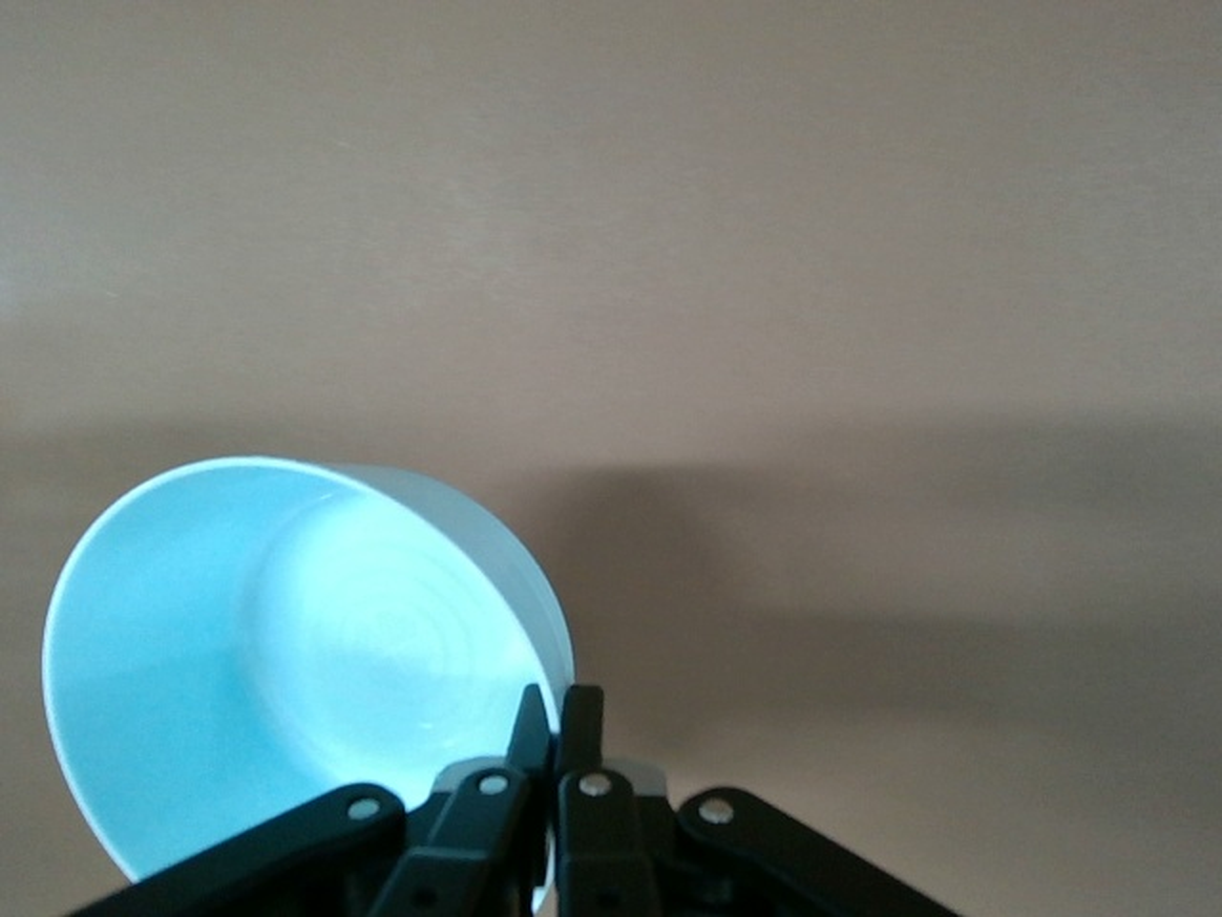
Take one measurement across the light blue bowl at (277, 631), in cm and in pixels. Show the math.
Physical size ≈ 11.0 cm
Edges: (47, 703), (539, 571)
Apparent size = √((539 - 47)² + (703 - 571)²) = 509 px
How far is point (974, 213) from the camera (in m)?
0.230
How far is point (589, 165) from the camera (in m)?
0.252
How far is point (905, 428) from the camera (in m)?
0.244
